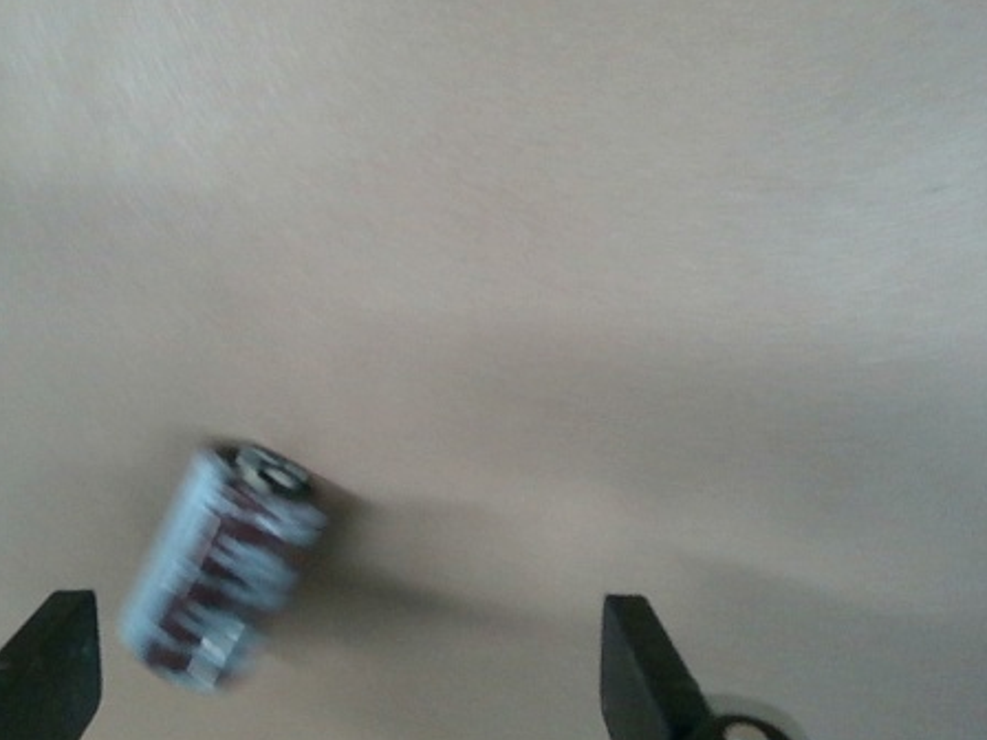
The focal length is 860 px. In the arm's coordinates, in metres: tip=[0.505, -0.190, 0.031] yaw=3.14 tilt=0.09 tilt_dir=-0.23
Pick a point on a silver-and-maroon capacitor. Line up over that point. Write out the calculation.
Silver-and-maroon capacitor: pixel (225, 567)
Spot straight below the gripper: (375, 566)
Error right in the picture ≈ -0.028 m
Error up in the picture ≈ 0.010 m
Picture right, in the arm's axes = (cos(yaw), sin(yaw)) = (cos(3.14), sin(3.14)) = (-1.000, 0.002)
Picture up, in the arm's axes = (-sin(yaw), cos(yaw)) = (-0.002, -1.000)
Move = error right × picture right + error up × picture up = -0.028 × (-1.000, 0.002) + 0.010 × (-0.002, -1.000) = (0.028, -0.010) m
Target = tip + move = (0.505, -0.190) + (0.028, -0.010) = (0.533, -0.200) m
Distance to move = √(0.028² + (-0.010)²) = 0.030 m
Lined up already (within 0.02 m)? 0.030 ≥ 0.02, so no
